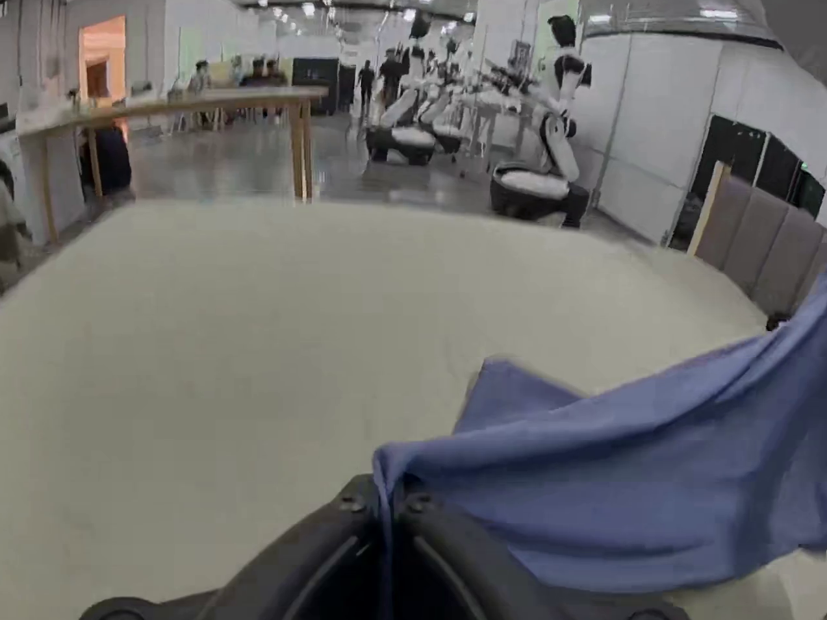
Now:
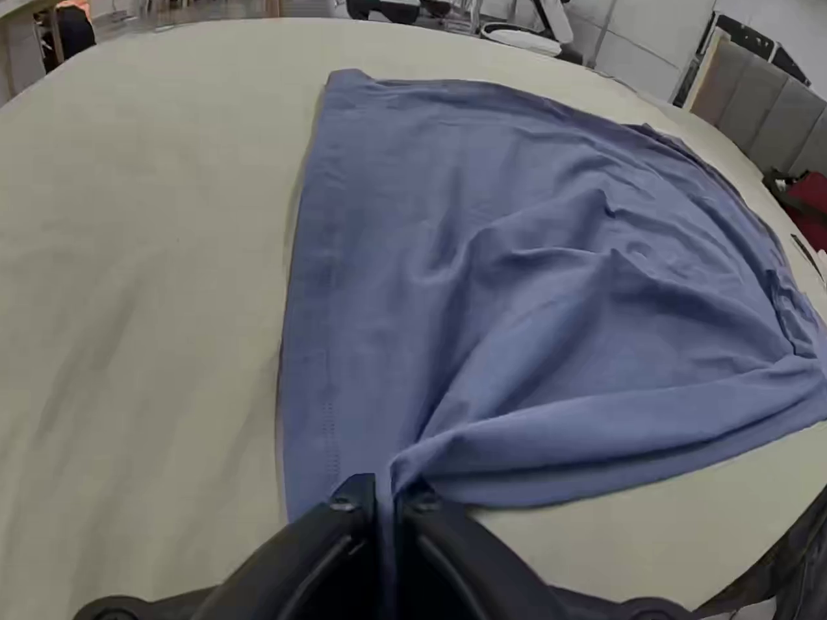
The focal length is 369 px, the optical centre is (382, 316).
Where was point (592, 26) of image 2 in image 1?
[595, 154]
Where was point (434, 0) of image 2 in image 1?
[447, 135]
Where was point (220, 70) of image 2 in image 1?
[258, 310]
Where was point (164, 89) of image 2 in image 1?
[206, 335]
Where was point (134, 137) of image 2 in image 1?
[189, 420]
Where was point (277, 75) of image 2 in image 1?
[313, 332]
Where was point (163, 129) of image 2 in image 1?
[216, 416]
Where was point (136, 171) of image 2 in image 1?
[203, 482]
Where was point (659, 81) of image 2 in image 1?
[661, 205]
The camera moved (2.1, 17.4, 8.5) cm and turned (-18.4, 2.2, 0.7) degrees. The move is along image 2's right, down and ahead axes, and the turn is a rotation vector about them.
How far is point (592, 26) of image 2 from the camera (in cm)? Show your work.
Match in image 1: (595, 154)
Lens distortion: too large to triangulate
Depth ≈ 231.3 cm
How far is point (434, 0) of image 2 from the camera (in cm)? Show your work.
Match in image 1: (447, 135)
Lens distortion: too large to triangulate
Depth ≈ 325.6 cm
